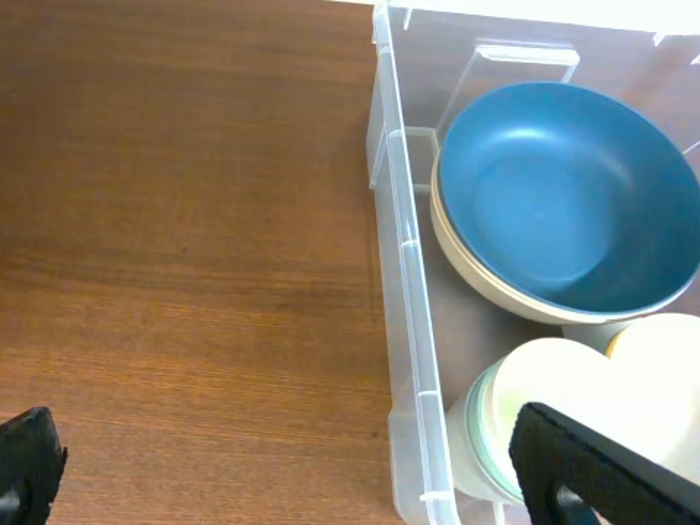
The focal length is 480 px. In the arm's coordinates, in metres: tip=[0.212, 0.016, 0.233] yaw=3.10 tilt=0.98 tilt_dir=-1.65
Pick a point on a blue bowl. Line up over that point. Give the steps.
Blue bowl: pixel (573, 199)
Going straight down, the gripper lands at: (268, 503)
Error right in the image ≈ 0.254 m
Error up in the image ≈ 0.236 m
Image right, in the arm's axes = (cos(yaw), sin(yaw)) = (cos(3.10), sin(3.10)) = (-0.999, 0.042)
Image up, in the arm's axes = (-sin(yaw), cos(yaw)) = (-0.042, -0.999)
Move = error right · image right + error up · image up = 0.254 · (-0.999, 0.042) + 0.236 · (-0.042, -0.999) = (-0.264, -0.225) m
New position = tip + move = (0.212, 0.016) + (-0.264, -0.225) = (-0.052, -0.209) m
Length of the move = √((-0.264)² + (-0.225)²) = 0.347 m
Lined up before moving (within 0.02 m)? 0.347 ≥ 0.02, so no
